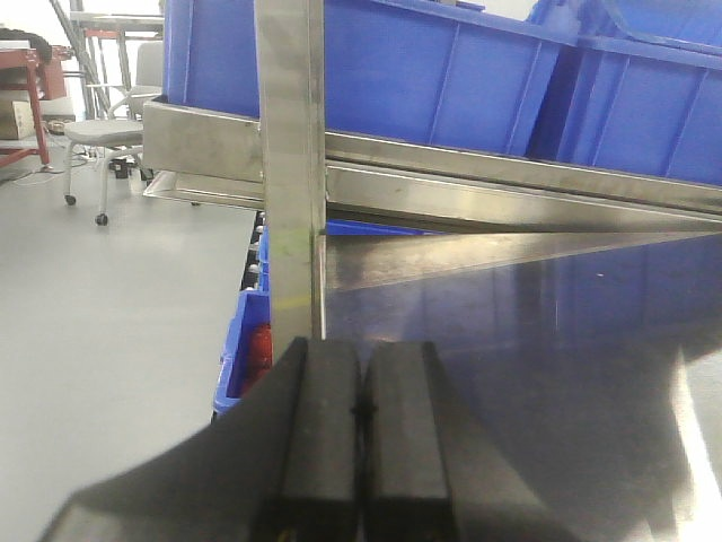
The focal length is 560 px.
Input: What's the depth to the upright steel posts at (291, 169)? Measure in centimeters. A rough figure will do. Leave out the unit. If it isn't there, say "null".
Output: 57
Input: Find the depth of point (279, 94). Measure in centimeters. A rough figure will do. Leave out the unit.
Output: 54
